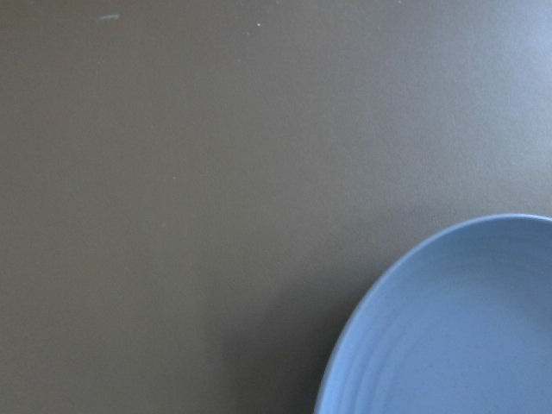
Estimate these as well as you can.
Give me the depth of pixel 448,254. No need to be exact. 20 centimeters
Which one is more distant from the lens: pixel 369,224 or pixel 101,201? Pixel 369,224
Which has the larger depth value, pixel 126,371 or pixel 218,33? Pixel 218,33
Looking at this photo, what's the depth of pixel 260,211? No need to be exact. 20 centimeters
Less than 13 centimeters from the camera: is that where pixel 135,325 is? No
